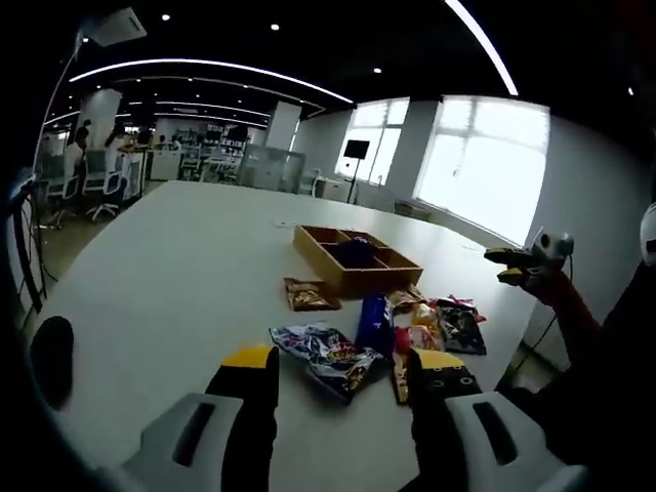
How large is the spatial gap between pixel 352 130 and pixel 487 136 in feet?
9.734

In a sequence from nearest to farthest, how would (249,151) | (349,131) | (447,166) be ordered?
(249,151), (447,166), (349,131)

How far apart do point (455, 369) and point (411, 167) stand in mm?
3315

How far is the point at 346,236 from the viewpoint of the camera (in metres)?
0.486

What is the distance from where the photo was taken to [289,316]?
25.1cm

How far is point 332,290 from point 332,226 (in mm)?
414

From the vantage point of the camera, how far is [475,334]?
28.2 cm

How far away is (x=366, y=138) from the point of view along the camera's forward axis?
12.593 ft

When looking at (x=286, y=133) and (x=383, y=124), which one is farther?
(x=286, y=133)

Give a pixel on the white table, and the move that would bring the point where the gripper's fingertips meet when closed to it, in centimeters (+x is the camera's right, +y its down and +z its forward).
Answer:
(185, 256), offset (-25.2, -3.8, 16.2)

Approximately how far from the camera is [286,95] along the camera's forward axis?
13.415 feet

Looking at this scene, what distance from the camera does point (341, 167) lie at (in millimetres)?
4313

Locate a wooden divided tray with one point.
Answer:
(381, 275)

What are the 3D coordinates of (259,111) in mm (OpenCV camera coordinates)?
(-2295, -3940, 4910)

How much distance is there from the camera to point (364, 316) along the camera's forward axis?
24.6cm

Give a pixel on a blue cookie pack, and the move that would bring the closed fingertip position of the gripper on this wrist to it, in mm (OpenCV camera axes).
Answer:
(355, 249), offset (29, -50, 255)

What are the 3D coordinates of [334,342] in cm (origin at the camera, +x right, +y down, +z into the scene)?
(-0.6, 9.5, 20.5)

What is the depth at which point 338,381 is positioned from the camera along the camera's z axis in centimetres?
14.4

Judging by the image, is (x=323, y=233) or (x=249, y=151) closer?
(x=323, y=233)

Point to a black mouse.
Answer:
(51, 357)

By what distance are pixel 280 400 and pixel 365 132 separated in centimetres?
450.6

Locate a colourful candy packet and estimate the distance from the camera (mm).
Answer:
[328,355], 174 mm
